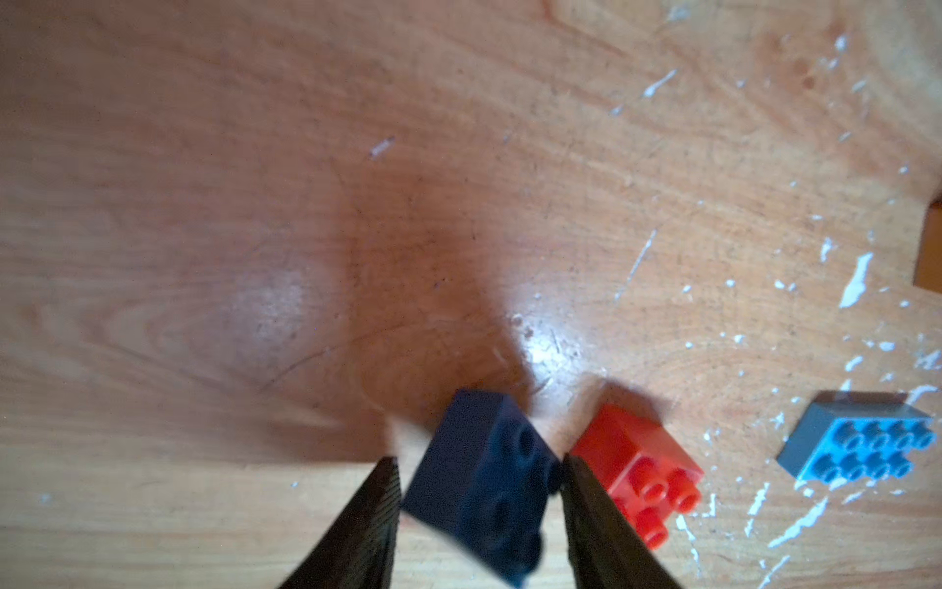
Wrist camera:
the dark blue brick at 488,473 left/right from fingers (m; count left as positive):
-0.003
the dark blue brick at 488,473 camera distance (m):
0.080
